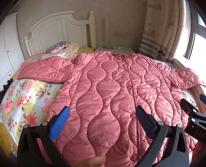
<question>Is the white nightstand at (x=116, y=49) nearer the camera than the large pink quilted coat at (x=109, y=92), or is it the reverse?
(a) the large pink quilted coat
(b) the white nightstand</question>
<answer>a</answer>
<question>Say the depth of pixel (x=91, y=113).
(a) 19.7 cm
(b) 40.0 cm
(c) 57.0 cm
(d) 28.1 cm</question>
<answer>a</answer>
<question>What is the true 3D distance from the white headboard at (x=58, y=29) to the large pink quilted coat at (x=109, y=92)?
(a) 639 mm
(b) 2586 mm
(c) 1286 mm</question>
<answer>c</answer>
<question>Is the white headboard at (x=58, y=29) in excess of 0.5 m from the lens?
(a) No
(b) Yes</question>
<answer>b</answer>
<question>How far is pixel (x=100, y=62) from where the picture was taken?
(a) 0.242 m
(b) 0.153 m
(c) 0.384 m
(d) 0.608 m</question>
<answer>c</answer>
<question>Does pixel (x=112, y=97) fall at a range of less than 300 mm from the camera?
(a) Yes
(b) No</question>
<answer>a</answer>
